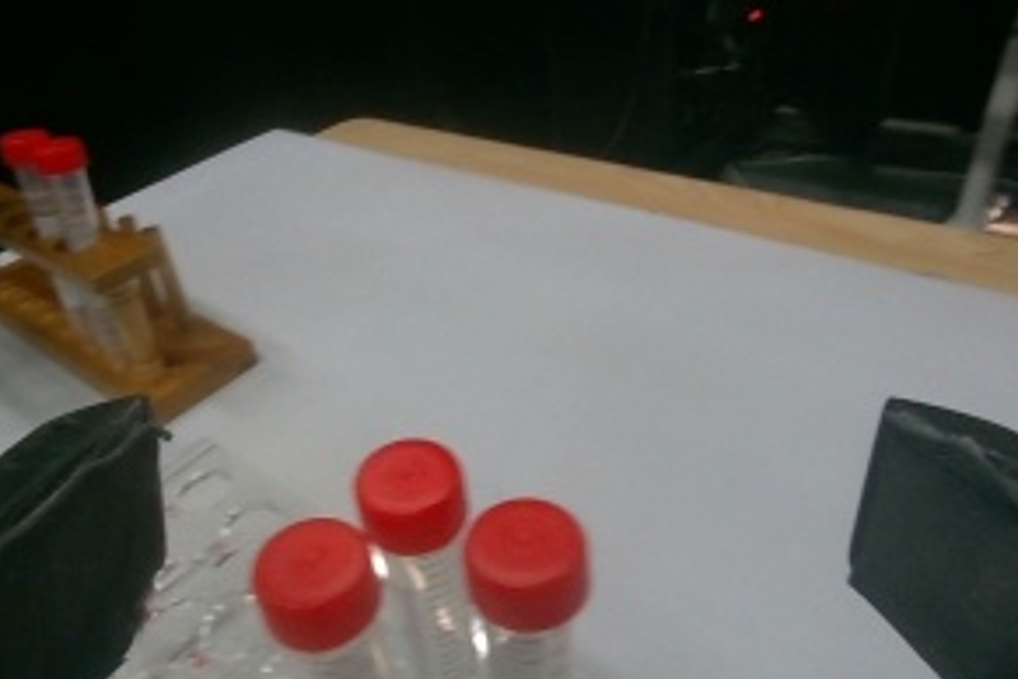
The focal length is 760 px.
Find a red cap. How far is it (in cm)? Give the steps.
Pixel: (526, 540)
Edges: (526, 502), (526, 631)
Apparent size = 631 - 502 = 129 px
Actual size ≈ 2.1 cm
Distance = focal length × actual size / apparent size = 760 × 2.1 / 129 = 12.4 cm
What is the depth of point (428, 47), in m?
1.759
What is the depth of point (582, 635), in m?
0.252
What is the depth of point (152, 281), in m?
0.405
